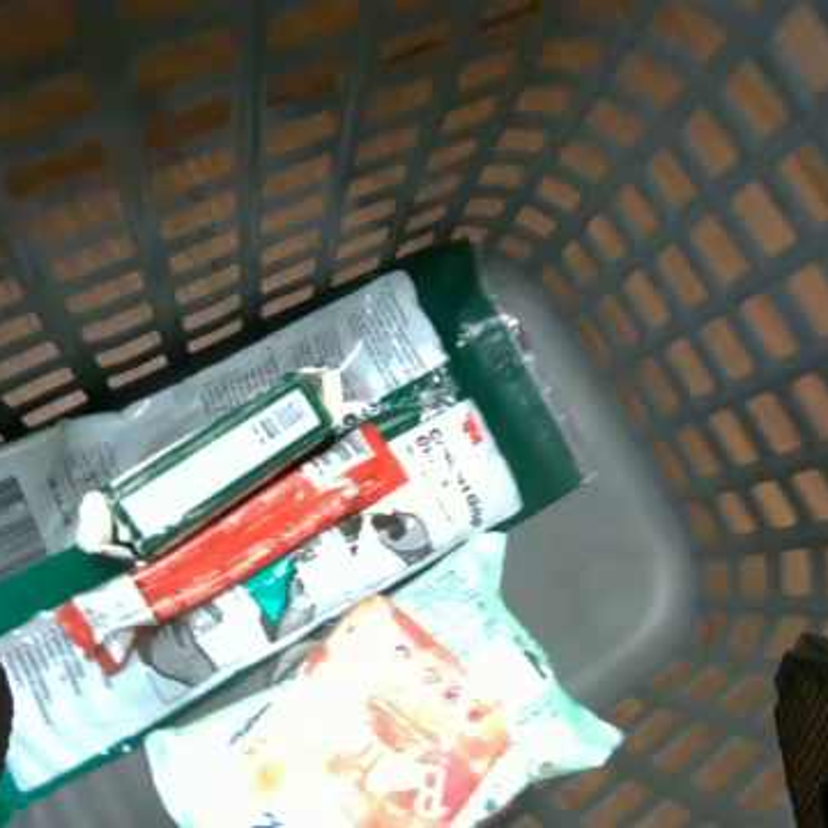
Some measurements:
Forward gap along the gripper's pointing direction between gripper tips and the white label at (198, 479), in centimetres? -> I'd say 18.2 centimetres.
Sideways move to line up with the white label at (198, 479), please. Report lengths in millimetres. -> 78 millimetres to the left, approximately.
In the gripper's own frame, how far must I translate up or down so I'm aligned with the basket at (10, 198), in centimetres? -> It's 3.9 centimetres up in the gripper's frame.
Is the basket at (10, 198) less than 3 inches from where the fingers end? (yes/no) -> no
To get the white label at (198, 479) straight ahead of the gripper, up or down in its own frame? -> Go down.
